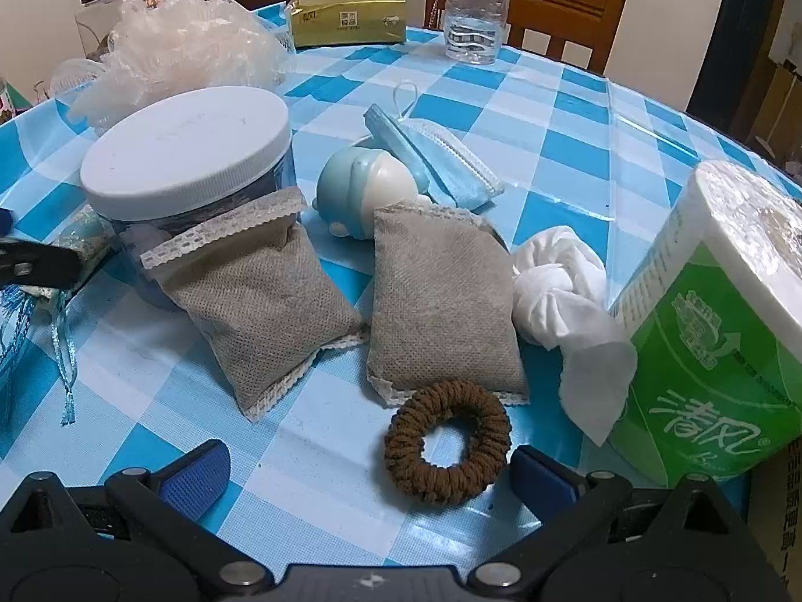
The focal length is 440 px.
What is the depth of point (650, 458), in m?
0.14
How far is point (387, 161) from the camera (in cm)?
18.7
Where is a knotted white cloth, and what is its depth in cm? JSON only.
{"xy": [559, 292], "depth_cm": 15.9}
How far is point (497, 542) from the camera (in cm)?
13.5
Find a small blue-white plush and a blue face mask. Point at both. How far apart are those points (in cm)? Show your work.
Small blue-white plush: at (366, 184), depth ≈ 18.2 cm
Blue face mask: at (433, 155), depth ≈ 21.7 cm
Difference across the image ≈ 4.8 cm
Depth difference = 21.7 - 18.2 = 3.5 cm
Straight-line distance = √(difference across the image² + depth difference²) = √(4.8² + 3.5²) = 5.9 cm
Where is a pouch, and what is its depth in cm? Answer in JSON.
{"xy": [87, 236], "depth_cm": 18.5}
